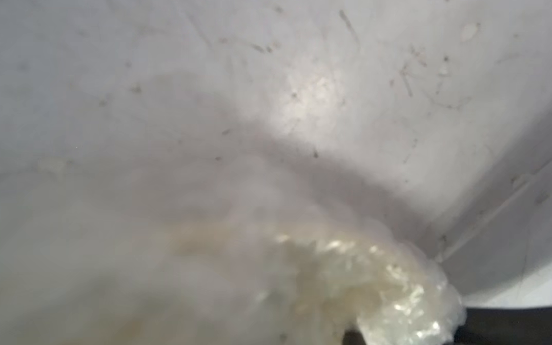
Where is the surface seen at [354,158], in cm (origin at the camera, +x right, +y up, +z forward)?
(1.7, 0.3, 7.2)

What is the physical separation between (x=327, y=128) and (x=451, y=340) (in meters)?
0.08

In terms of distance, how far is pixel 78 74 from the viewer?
0.05 metres

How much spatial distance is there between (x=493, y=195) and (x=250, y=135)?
0.229 feet

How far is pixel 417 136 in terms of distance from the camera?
72 mm

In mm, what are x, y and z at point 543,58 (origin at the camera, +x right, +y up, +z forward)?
(58, 23, 66)

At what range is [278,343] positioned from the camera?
0.271 ft

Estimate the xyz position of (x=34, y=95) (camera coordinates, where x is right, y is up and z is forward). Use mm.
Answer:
(-34, 11, 54)

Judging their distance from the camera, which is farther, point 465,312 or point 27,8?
point 465,312

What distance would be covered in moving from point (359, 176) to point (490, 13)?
4.0 centimetres

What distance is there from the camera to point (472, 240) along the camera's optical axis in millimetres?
97

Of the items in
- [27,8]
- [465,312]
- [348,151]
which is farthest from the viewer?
[465,312]

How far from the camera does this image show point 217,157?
0.216ft

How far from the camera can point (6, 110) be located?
5.5 cm

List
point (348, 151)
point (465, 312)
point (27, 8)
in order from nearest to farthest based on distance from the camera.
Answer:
point (27, 8) < point (348, 151) < point (465, 312)

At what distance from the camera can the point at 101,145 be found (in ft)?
0.20

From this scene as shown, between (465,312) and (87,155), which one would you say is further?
(465,312)

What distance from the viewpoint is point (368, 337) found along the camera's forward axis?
0.312 feet

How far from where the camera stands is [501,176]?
84 millimetres

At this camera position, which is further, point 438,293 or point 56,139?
point 438,293

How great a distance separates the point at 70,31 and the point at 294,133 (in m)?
0.04
